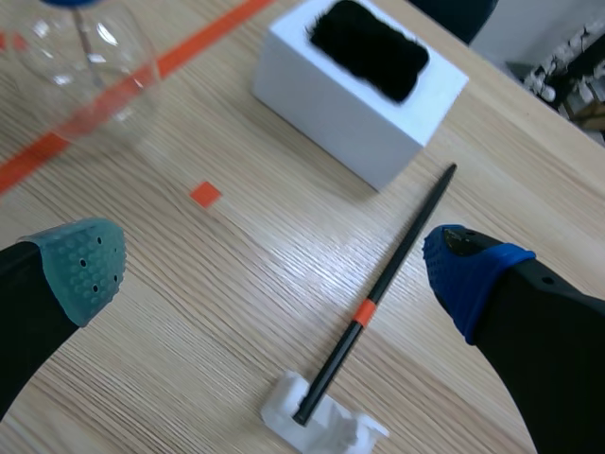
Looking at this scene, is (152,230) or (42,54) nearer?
(42,54)

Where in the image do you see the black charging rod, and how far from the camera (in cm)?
[378, 294], 28.8 cm

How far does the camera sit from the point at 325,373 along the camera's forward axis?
0.816ft

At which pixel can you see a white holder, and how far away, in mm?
(326,428), 253 mm

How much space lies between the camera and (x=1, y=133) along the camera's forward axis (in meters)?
0.282

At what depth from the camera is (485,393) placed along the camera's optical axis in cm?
30.9

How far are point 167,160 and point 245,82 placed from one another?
0.377 feet

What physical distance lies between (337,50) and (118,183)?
0.203m

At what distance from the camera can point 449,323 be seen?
0.324 m

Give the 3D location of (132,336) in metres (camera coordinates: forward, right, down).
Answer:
(0.255, -0.122, 0.077)

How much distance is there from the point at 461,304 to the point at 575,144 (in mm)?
489

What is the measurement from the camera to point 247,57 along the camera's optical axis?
37.6 centimetres

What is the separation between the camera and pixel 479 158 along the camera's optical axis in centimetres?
41.0

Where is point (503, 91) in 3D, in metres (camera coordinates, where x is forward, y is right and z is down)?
(0.464, 0.247, -0.170)

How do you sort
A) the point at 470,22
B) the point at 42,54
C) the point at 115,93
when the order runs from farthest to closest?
the point at 470,22 > the point at 115,93 > the point at 42,54

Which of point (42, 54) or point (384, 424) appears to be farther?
point (384, 424)

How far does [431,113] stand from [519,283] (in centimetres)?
25.0

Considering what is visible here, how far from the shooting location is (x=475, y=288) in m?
0.091

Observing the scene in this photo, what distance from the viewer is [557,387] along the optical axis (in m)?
0.068
